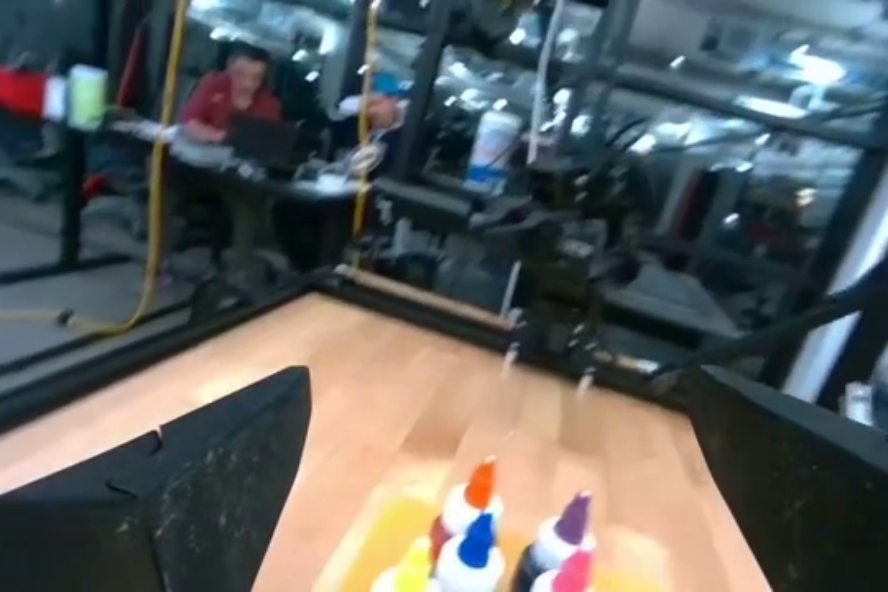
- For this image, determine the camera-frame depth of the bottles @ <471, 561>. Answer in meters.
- 0.235 meters, roughly.
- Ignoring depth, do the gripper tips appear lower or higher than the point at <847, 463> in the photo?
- In the photo, the gripper tips appear higher than the point at <847, 463>.
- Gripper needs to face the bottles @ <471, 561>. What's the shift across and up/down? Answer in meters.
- The offset is 0.003 meters to the left and 0.134 meters down.
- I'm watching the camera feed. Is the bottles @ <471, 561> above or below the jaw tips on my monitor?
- The bottles @ <471, 561> appears below the jaw tips in the image.
